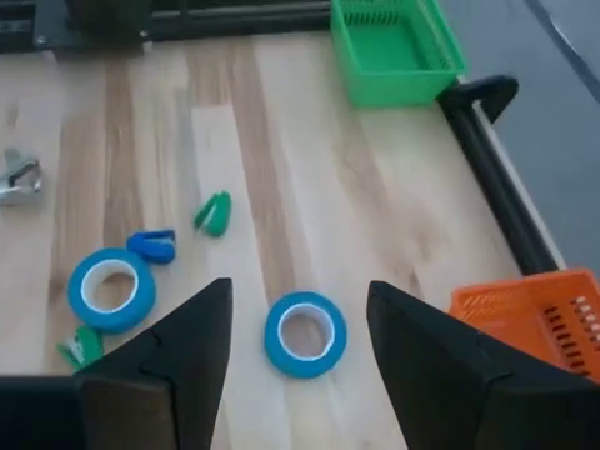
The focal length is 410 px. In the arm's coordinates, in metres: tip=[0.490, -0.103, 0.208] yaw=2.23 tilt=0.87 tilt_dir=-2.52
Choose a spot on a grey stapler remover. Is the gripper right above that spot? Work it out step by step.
Grey stapler remover: pixel (14, 181)
Where the gripper would land: (261, 394)
Gap right in the picture ≈ -0.219 m
Gap up in the picture ≈ 0.167 m
Picture right, in the arm's axes = (cos(yaw), sin(yaw)) = (cos(2.23), sin(2.23)) = (-0.612, 0.790)
Picture up, in the arm's axes = (-sin(yaw), cos(yaw)) = (-0.790, -0.612)
Move = gap right × picture right + gap up × picture up = -0.219 × (-0.612, 0.790) + 0.167 × (-0.790, -0.612) = (0.002, -0.275) m
Target = tip + move = (0.490, -0.103) + (0.002, -0.275) = (0.492, -0.378) m
Length of the move = √(0.002² + (-0.275)²) = 0.275 m
Lined up (within 0.02 m)? 0.275 ≥ 0.02, so no
